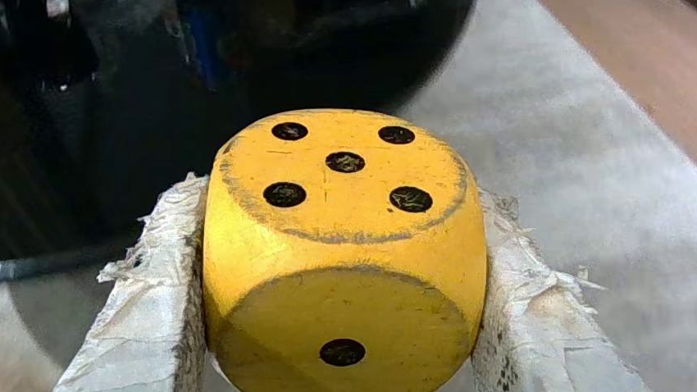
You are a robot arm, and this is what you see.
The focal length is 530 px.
**Estimate depth: pixel (x=593, y=226). (Unit: mm) Just the number.**
904

**Estimate the camera's range to pixel (x=29, y=90). (Unit: mm) Just the number.**
471

**Based on this photo, what's the distance between pixel (x=29, y=90) and pixel (x=539, y=123) in mm? Just the number.**
890

